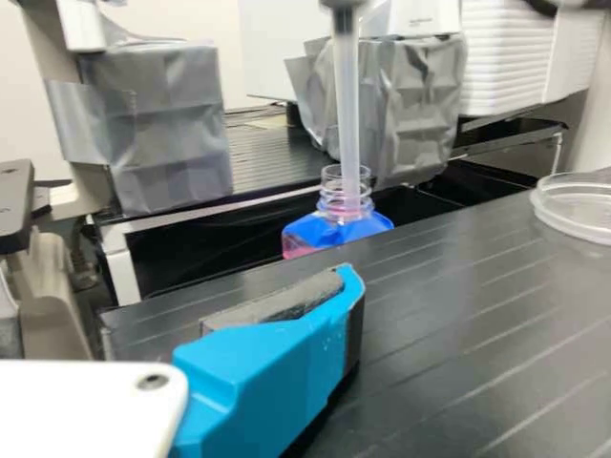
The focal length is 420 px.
I need to know: is the bottle over 0.45 metres from the camera?
No

